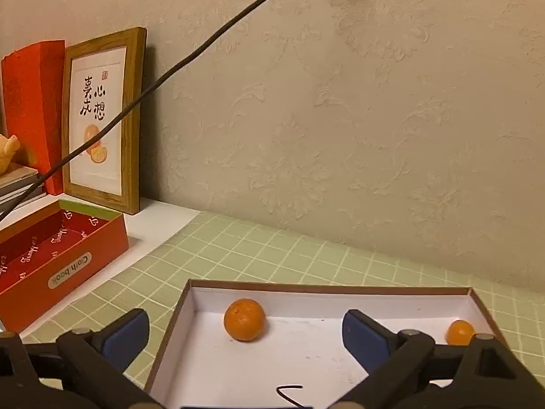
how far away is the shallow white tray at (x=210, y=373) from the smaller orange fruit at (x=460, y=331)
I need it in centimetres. 26.3 centimetres
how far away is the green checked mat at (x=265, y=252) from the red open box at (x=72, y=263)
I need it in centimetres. 26.8 centimetres
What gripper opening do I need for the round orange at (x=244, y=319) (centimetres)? 4.4 centimetres
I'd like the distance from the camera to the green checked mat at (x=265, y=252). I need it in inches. 19.3 inches
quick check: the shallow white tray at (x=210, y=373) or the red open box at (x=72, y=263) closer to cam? the shallow white tray
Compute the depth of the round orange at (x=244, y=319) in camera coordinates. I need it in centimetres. 32.9 centimetres
